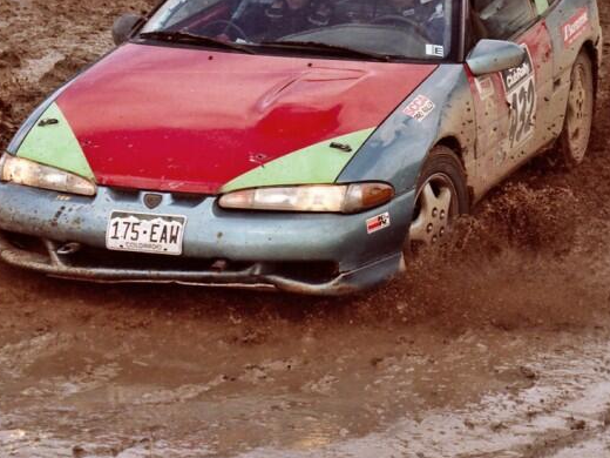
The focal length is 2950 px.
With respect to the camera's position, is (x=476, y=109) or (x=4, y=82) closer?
(x=476, y=109)

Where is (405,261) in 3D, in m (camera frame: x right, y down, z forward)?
(0.42, 0.14, 12.48)

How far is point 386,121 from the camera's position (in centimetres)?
1251

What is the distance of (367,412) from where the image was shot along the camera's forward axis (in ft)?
33.8

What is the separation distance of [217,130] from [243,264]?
0.80 metres

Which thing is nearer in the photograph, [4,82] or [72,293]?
[72,293]

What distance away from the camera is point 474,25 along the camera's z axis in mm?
14132

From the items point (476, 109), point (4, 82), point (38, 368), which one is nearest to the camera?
point (38, 368)

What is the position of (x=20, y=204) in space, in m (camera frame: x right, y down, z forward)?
(-1.19, -0.10, 12.36)

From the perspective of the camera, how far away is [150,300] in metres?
12.3

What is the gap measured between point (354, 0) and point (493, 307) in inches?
90.3

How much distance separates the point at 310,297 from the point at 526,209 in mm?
1969

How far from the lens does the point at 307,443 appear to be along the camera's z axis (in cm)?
977

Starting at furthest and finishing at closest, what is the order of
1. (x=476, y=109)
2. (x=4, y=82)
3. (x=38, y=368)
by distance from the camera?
(x=4, y=82)
(x=476, y=109)
(x=38, y=368)

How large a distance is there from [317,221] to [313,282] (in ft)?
0.90

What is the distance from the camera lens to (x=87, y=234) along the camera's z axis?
39.2ft

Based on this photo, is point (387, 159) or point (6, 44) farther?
point (6, 44)

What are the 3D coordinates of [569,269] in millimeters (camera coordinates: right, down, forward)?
(1187, 182, 13296)

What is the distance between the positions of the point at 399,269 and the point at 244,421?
89.4 inches

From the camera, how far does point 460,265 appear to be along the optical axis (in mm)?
12907

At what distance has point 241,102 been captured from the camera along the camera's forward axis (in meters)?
12.7

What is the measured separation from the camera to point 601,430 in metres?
10.0

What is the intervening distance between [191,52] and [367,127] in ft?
5.80
